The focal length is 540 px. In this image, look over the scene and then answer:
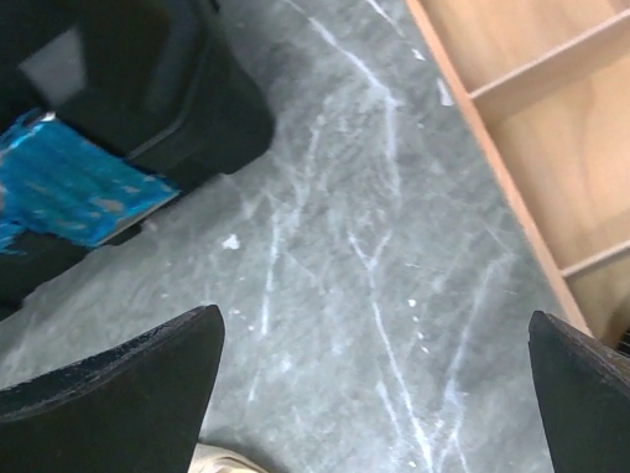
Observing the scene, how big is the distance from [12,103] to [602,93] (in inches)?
12.23

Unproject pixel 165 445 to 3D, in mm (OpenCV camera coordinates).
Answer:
(-32, 45, 118)

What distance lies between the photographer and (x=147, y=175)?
0.307m

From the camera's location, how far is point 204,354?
0.142 metres

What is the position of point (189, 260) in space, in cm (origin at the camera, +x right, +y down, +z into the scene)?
(-8.7, 1.8, 39.7)

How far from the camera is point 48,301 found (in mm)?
440

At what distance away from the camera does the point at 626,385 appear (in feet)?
0.270

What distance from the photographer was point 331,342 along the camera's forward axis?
1.120 feet

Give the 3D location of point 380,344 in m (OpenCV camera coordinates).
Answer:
(0.041, 0.067, 0.328)

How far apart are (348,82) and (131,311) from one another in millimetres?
226

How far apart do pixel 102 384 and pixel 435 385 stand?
248 millimetres

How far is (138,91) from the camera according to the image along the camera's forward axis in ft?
0.876

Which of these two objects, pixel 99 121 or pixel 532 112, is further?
pixel 532 112

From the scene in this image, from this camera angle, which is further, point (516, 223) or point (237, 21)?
point (237, 21)

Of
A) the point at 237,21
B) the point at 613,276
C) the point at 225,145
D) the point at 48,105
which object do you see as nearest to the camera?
the point at 48,105

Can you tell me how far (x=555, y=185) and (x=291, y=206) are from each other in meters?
0.173

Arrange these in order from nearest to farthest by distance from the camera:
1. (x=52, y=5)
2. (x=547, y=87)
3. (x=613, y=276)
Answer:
(x=52, y=5)
(x=613, y=276)
(x=547, y=87)

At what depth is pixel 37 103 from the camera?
26.5cm

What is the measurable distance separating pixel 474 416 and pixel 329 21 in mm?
287

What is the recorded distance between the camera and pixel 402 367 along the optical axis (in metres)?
0.319

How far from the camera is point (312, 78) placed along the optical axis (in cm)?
38.8

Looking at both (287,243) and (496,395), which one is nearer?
(496,395)

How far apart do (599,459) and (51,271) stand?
41.5 cm
